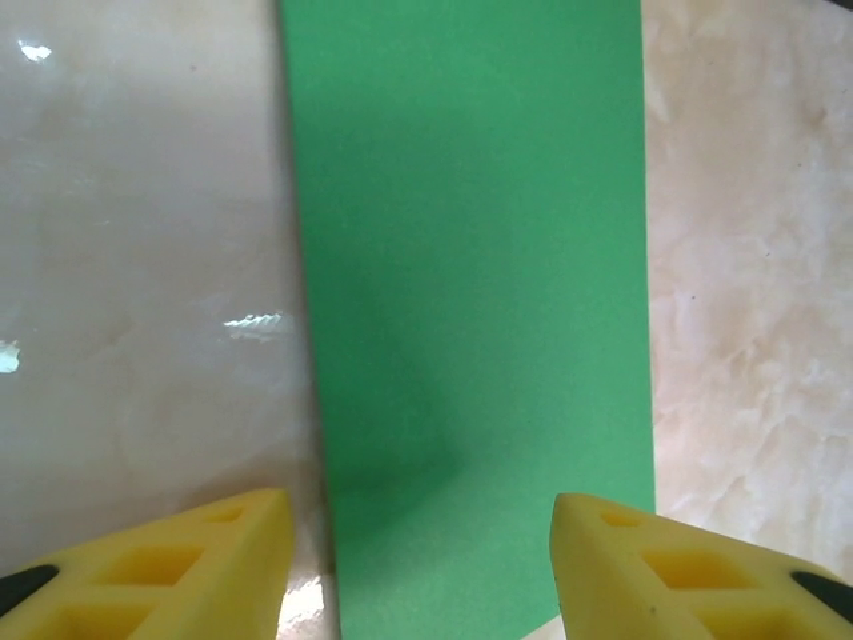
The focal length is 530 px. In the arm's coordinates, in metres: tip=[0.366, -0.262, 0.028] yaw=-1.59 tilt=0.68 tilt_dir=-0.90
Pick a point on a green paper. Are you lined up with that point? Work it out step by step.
Green paper: pixel (469, 132)
Going straight down, the gripper lands at: (387, 492)
Offset right in the picture ≈ 0.019 m
Offset up in the picture ≈ 0.073 m
Picture right, in the arm's axes = (cos(yaw), sin(yaw)) = (cos(-1.59), sin(-1.59)) = (-0.019, -1.000)
Picture up, in the arm's axes = (-sin(yaw), cos(yaw)) = (1.000, -0.019)
Move = offset right · picture right + offset up · picture up = 0.019 · (-0.019, -1.000) + 0.073 · (1.000, -0.019) = (0.073, -0.020) m
Goal = tip + move = (0.366, -0.262) + (0.073, -0.020) = (0.439, -0.282) m
Length of the move = √(0.073² + (-0.020)²) = 0.076 m
Lined up (within 0.02 m)? 0.076 ≥ 0.02, so no
